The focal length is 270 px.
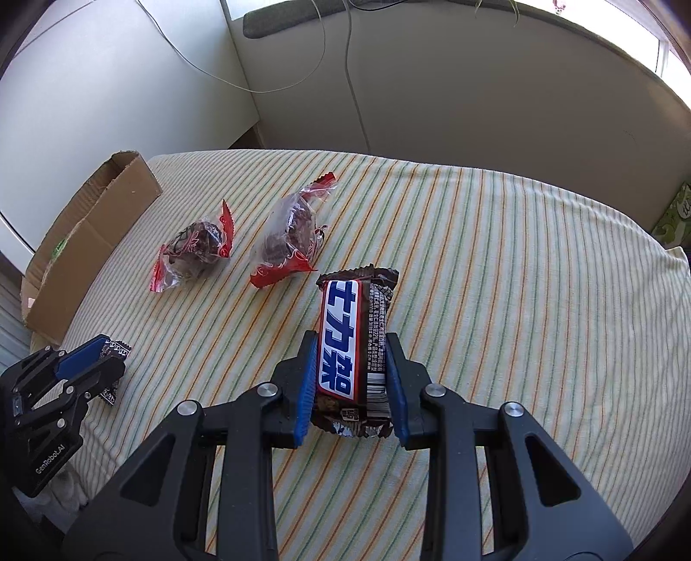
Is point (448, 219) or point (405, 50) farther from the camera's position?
point (405, 50)

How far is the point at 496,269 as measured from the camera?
0.484ft

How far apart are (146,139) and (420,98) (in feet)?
1.78

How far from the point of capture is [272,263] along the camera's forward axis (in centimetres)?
14.5

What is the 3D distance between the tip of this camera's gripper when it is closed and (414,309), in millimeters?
43

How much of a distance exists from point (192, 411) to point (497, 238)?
188 millimetres

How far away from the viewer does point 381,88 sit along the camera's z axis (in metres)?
0.44

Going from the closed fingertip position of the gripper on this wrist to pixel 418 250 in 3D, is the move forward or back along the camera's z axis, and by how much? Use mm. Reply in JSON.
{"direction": "forward", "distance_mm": 36}

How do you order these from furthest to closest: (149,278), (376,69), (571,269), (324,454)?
(376,69)
(149,278)
(571,269)
(324,454)

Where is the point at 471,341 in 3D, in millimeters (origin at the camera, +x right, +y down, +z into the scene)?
(67, 37, 129)

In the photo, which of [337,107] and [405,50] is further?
[337,107]

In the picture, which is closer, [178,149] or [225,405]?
[225,405]

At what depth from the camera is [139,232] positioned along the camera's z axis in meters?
0.23

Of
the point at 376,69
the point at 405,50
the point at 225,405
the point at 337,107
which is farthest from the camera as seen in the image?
the point at 337,107

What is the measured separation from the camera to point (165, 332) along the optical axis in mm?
159

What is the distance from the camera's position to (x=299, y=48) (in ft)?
1.35

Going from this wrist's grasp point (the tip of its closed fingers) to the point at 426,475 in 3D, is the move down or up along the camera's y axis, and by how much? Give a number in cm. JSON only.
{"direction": "down", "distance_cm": 6.0}

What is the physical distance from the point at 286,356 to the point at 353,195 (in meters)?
0.13

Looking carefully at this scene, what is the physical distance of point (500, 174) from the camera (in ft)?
0.62

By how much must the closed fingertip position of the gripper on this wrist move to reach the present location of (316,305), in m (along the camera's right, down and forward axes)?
(-0.019, -0.017, 0.027)

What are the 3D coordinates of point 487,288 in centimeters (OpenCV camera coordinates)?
(8.3, 0.9, 14.2)

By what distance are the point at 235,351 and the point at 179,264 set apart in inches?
3.06

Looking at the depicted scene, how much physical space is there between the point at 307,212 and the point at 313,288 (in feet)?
0.15

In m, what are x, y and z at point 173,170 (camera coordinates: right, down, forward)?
(-0.240, -0.142, 0.292)

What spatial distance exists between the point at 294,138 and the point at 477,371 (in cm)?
69.7

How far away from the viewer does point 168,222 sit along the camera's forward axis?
0.749ft

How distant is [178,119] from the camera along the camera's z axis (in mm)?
401
